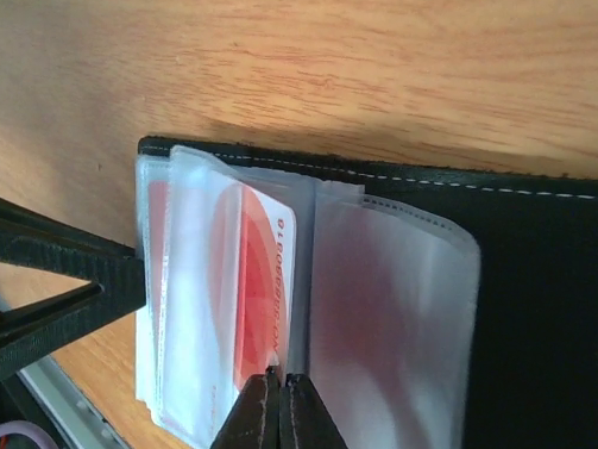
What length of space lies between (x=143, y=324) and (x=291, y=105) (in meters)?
0.093

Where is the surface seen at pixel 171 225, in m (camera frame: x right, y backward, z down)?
(-0.038, -0.139, 0.000)

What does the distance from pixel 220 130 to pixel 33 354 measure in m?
0.091

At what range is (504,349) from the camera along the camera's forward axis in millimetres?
93

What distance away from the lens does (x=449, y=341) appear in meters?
0.094

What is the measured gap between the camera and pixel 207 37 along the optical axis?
14.0 cm

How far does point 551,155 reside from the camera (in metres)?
0.086

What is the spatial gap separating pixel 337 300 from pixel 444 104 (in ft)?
0.158

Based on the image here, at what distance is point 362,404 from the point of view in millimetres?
108

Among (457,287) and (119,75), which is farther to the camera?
(119,75)

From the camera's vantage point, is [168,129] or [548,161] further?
[168,129]

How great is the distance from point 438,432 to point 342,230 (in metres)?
0.047

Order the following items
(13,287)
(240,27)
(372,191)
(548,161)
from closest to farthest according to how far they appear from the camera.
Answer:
(548,161), (372,191), (240,27), (13,287)

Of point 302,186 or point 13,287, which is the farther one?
point 13,287

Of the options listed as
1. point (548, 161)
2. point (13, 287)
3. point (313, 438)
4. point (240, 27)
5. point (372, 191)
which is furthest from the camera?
point (13, 287)

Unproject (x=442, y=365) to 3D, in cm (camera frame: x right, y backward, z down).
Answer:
(2.9, -9.5, 2.8)

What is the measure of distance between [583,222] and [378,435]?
62 mm

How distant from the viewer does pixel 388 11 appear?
102 mm

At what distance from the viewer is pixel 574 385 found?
0.086 metres

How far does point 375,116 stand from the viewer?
107mm

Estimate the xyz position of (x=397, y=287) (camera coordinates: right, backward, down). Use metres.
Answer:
(0.020, -0.098, 0.013)

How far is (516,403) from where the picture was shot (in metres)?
0.093

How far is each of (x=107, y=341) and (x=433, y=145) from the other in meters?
0.178
